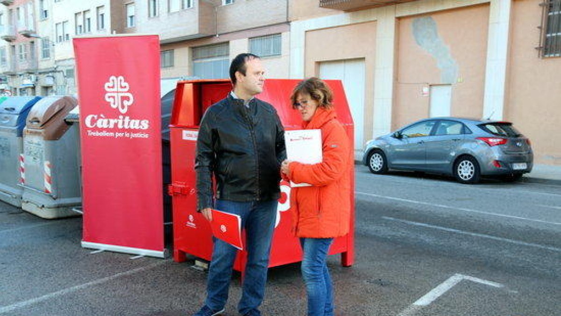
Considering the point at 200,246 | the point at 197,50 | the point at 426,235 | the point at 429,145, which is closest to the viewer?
the point at 200,246

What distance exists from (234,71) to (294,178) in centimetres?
88

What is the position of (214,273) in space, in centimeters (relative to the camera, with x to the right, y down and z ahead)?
(-47, 82, 345)

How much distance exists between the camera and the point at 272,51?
75.5 ft

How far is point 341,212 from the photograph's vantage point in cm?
315

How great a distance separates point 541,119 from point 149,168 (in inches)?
522

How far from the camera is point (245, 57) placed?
330 cm

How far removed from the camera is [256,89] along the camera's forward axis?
10.9 feet

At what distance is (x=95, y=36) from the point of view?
4.93 meters

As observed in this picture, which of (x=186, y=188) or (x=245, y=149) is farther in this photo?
(x=186, y=188)

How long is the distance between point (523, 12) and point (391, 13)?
480 centimetres

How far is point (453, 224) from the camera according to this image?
6969 mm

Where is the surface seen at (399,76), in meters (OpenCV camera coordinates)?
(4.52, -3.11, 18.38)

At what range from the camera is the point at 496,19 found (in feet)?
49.5

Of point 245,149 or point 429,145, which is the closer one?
point 245,149

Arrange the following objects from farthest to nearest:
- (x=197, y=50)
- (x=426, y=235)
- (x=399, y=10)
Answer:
(x=197, y=50) → (x=399, y=10) → (x=426, y=235)

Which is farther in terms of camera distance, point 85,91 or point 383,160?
point 383,160

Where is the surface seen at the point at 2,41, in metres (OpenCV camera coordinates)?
(-28.78, -12.00, 50.12)

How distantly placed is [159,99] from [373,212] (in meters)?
4.10

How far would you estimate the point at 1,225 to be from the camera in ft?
21.7

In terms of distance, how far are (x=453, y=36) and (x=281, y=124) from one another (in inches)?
580

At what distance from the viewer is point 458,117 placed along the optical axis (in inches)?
473

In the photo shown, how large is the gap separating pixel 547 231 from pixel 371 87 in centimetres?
1314
